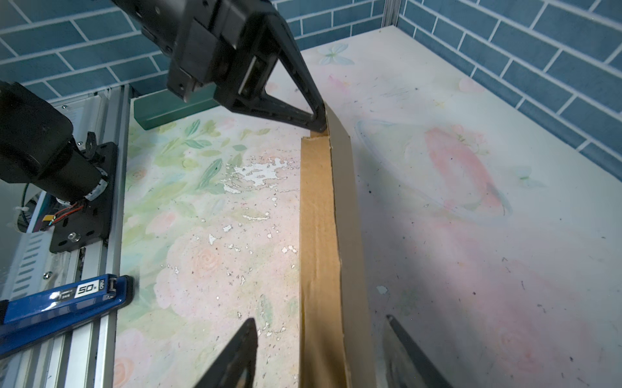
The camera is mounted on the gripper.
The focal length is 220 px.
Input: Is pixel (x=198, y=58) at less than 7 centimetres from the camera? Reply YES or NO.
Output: NO
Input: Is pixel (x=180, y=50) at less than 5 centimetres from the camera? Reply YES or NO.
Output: NO
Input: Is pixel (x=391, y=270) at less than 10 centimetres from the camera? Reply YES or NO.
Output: NO
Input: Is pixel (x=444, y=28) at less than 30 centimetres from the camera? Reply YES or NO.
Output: NO
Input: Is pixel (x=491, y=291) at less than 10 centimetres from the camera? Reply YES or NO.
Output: NO
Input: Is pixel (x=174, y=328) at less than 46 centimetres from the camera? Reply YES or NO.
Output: YES
